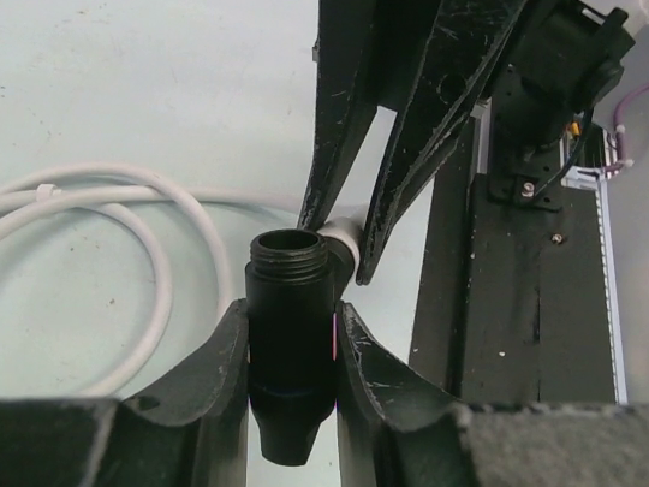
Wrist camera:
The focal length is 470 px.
From the lens, the spot at pixel (273, 416) is about 12.9 cm away.
Judging by eye, the spot at pixel (226, 112) is 50.4 cm from the camera.
Comparing how far the spot at pixel (402, 65) and the spot at pixel (351, 350) are from the camera, the farther is the spot at pixel (402, 65).
The nearer to the camera, of the spot at pixel (325, 445) and the spot at pixel (531, 320), is the spot at pixel (325, 445).
Looking through the camera, the spot at pixel (91, 296) is about 38.4 cm away.
